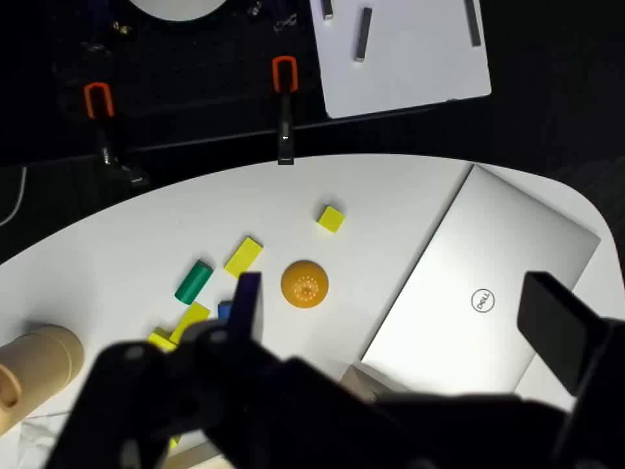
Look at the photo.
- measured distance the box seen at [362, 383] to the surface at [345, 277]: 0.154 m
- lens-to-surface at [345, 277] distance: 0.723 m
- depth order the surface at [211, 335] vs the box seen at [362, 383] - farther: the box seen at [362, 383]
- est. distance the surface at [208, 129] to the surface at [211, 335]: 0.534 m
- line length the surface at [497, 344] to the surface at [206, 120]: 0.536 m
